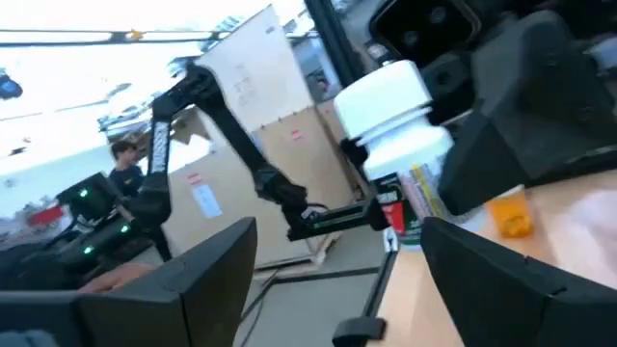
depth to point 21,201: 274 centimeters
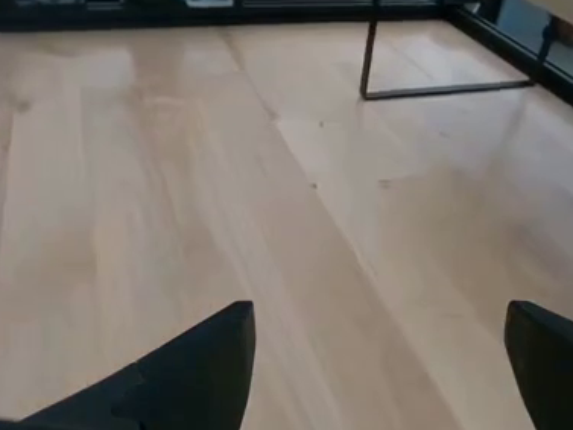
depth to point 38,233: 29 centimeters
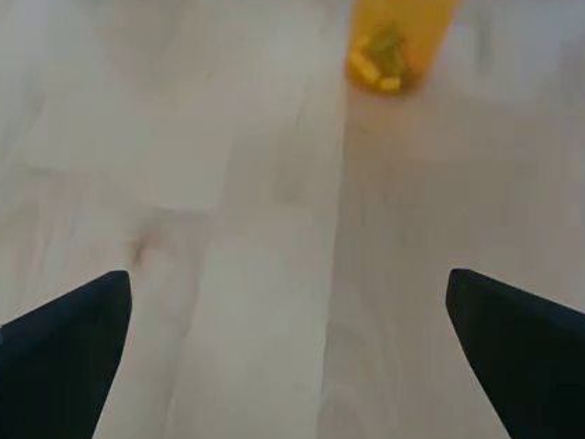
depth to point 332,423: 14 centimeters
